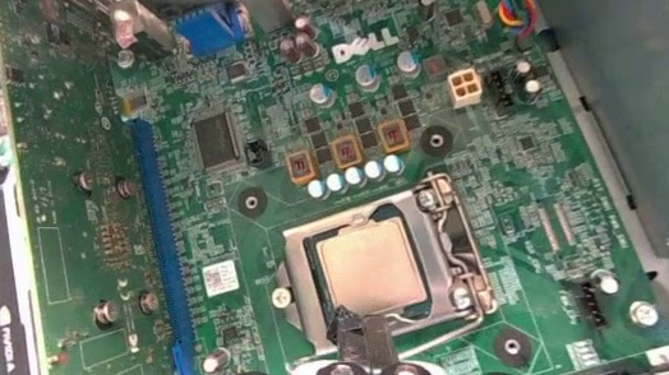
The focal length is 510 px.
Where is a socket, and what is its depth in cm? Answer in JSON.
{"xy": [382, 276], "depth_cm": 18.1}
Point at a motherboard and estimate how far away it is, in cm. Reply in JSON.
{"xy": [300, 197], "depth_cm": 20.0}
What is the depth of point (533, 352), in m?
0.172
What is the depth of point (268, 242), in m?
0.198
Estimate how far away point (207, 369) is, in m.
0.179
